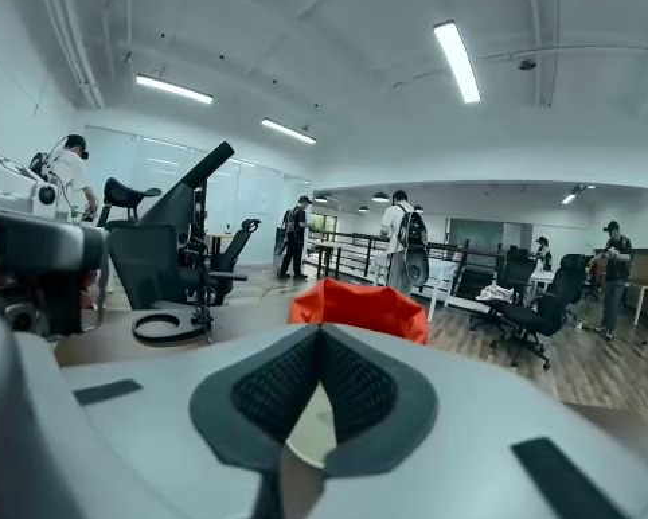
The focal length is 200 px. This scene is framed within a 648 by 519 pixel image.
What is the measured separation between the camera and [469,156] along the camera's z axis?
269.6 centimetres

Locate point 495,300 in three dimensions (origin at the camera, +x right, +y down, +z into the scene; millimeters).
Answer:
(1989, 550, 1963)

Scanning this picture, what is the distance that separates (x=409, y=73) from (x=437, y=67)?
0.47m

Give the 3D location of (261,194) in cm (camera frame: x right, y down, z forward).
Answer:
(-151.7, -154.2, 455.9)

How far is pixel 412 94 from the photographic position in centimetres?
261.0

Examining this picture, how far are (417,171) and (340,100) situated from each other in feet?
6.92

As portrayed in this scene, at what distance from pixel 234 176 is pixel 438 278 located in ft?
14.27

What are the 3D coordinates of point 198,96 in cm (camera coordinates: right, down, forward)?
(-200.2, -246.1, 220.9)

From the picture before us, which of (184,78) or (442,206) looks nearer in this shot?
(184,78)

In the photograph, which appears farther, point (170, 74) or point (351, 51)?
point (170, 74)

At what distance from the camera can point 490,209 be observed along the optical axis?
3752 mm

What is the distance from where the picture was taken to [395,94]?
8.991 ft

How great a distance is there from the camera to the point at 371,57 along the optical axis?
2038 mm

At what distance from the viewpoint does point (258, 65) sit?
2391mm

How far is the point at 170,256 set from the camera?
1040 millimetres

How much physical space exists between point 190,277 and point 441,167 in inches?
161.27

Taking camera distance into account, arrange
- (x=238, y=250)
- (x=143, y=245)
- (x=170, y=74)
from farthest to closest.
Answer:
(x=170, y=74) > (x=238, y=250) > (x=143, y=245)

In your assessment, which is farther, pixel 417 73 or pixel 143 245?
pixel 417 73

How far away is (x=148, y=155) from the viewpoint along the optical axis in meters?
2.82

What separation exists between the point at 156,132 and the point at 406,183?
516.5 centimetres

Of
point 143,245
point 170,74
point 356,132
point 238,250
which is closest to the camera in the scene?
point 143,245

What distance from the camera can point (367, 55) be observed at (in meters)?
2.03

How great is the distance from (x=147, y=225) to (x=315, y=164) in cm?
578.9
